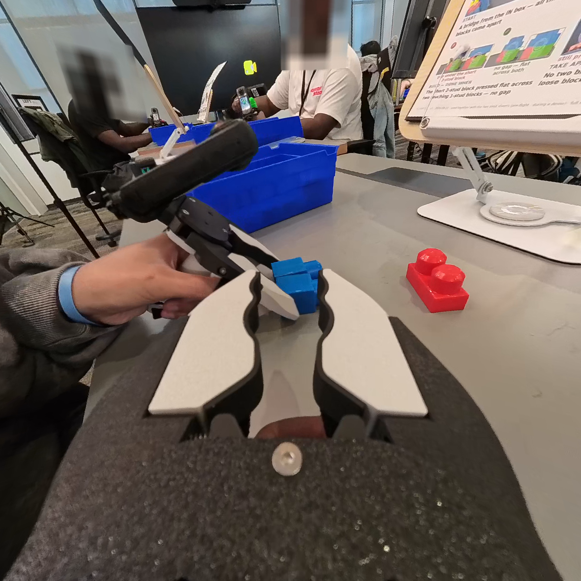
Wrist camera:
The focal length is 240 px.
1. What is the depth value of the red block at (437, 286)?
23.0 cm.
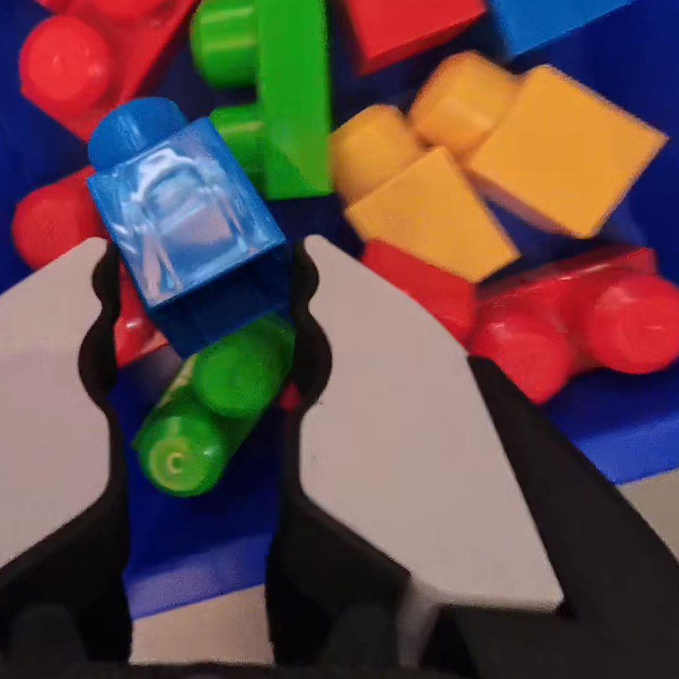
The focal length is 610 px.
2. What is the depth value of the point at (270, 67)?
16.3 cm.
